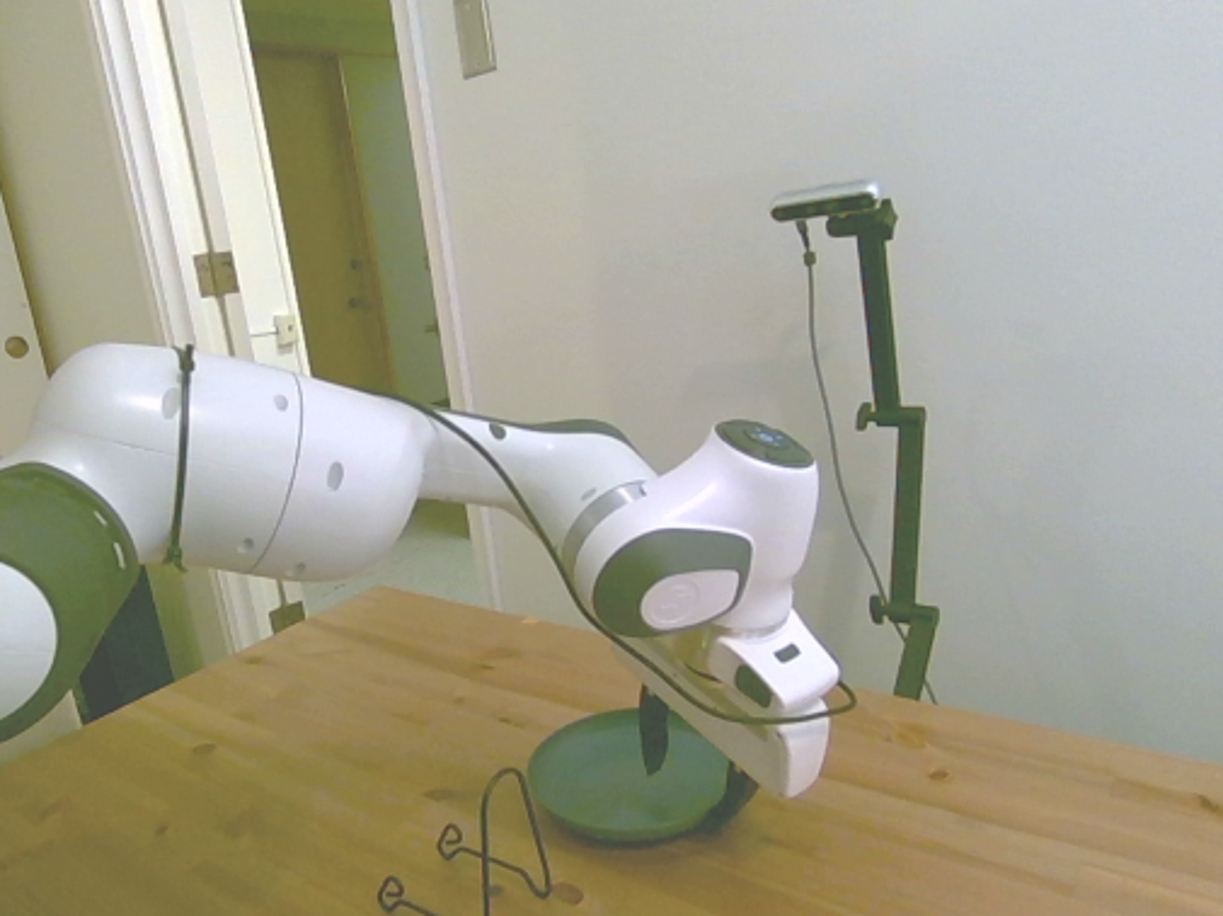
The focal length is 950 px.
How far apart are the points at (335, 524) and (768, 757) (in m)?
0.386
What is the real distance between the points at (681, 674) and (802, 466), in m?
0.216
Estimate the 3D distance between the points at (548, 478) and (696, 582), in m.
0.129
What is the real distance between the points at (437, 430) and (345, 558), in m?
0.137
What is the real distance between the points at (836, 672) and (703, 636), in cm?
9.5
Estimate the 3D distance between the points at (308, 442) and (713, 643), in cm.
34.3
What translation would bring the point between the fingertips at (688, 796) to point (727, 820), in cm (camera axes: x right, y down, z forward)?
2.1, 0.1, -5.4
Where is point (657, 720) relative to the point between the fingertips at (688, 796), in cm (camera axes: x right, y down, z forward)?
-2.8, -6.5, -0.8
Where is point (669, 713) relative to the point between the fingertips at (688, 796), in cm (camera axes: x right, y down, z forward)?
-1.7, -7.0, -0.2
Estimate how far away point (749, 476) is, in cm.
59.7
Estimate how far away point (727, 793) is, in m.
0.739
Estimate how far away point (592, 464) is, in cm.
64.3
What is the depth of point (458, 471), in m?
0.624
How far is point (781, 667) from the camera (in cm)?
65.2
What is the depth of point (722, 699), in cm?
70.8
